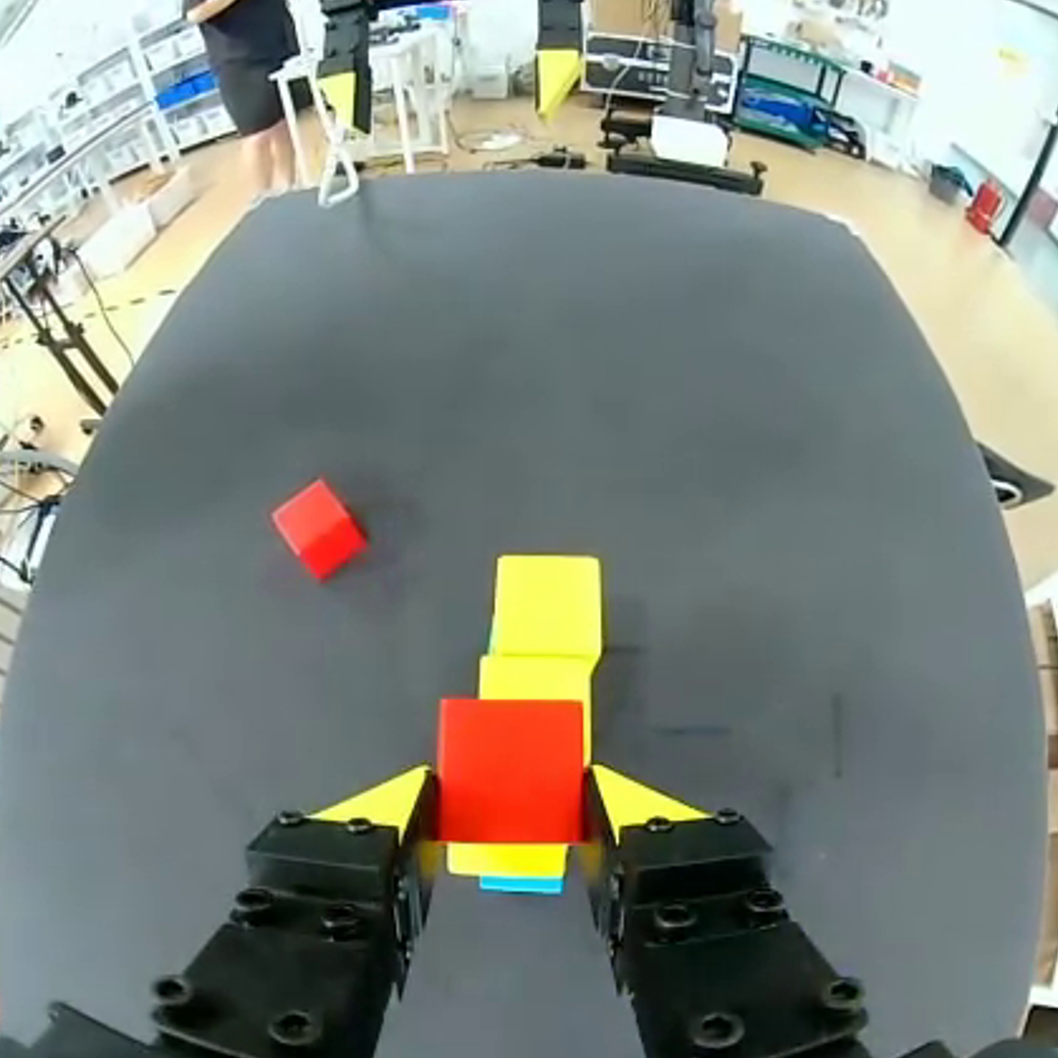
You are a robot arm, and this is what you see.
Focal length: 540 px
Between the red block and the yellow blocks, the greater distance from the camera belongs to the yellow blocks.
